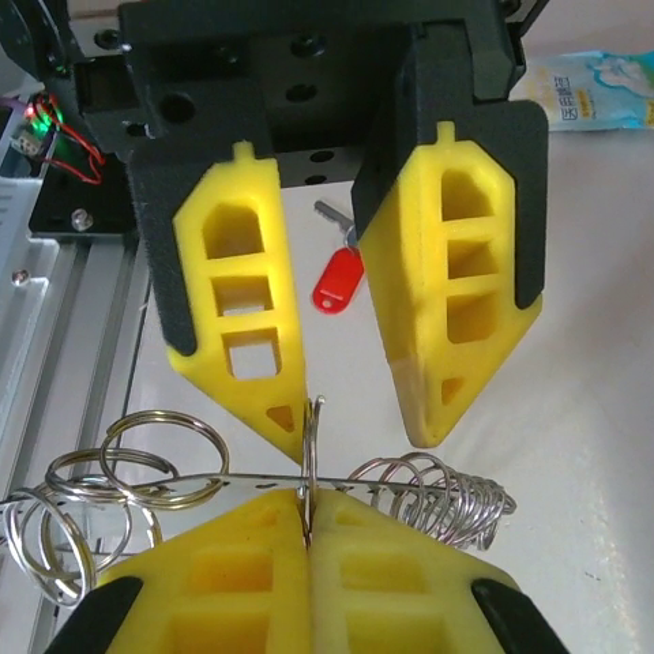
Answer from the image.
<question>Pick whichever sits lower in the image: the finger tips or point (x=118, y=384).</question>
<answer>The finger tips.</answer>
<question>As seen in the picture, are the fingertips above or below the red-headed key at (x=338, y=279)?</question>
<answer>Below.</answer>
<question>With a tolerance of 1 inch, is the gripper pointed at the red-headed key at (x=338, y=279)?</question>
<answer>Nope</answer>
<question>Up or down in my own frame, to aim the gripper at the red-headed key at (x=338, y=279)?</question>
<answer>Down.</answer>
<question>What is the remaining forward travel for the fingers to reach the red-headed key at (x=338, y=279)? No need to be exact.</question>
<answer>0.23 metres.</answer>
